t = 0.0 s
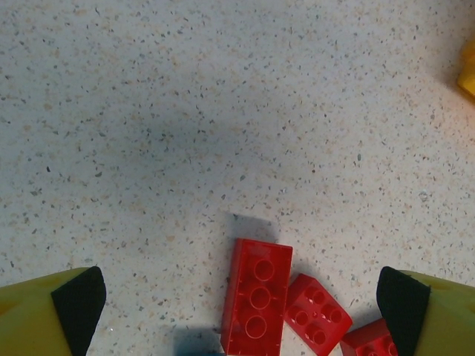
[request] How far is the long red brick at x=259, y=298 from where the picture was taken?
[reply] ~168 millimetres
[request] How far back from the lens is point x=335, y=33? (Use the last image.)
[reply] ~236 millimetres
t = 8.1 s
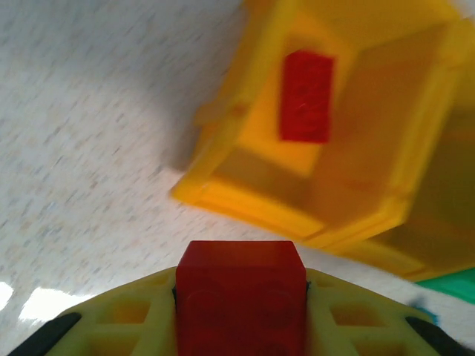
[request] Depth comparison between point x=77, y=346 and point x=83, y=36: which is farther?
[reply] point x=83, y=36
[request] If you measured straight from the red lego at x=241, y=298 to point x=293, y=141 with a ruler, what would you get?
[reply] ~159 millimetres
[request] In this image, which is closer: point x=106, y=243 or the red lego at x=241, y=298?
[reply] the red lego at x=241, y=298
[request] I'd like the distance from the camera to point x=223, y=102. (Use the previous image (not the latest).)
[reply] ~204 millimetres
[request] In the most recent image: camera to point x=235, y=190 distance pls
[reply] ~173 millimetres
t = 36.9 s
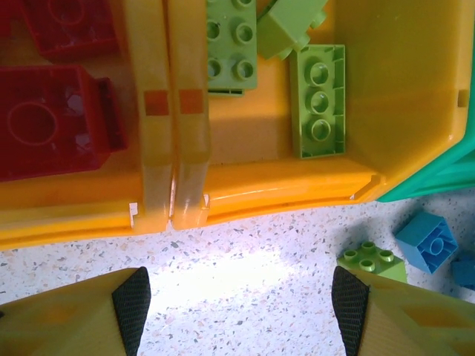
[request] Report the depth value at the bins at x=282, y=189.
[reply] ~138 millimetres
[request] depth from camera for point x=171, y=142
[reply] ~85 millimetres
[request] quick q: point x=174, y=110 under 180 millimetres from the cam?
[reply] yes
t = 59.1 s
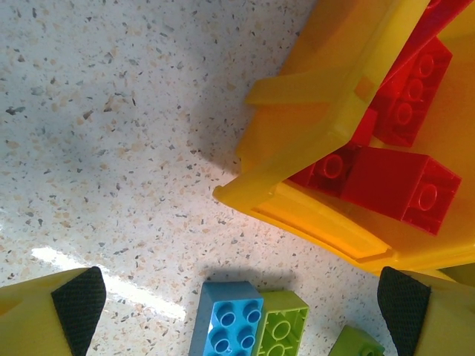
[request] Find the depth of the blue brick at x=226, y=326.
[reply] ~152 millimetres
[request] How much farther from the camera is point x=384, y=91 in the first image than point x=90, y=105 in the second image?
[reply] 62 millimetres
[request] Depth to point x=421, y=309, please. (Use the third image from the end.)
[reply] ~325 millimetres
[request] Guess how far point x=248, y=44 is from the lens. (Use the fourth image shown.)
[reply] ~150 millimetres
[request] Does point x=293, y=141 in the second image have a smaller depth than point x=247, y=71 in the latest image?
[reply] no
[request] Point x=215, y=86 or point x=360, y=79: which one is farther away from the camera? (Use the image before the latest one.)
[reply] point x=360, y=79
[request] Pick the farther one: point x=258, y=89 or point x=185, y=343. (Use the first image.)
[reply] point x=258, y=89
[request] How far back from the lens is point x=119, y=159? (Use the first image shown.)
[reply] ~182 millimetres
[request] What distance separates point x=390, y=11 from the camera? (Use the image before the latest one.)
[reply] ~138 millimetres
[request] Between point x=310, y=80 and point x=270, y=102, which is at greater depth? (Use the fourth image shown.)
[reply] point x=270, y=102
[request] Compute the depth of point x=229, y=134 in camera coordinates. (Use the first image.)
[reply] ~202 millimetres
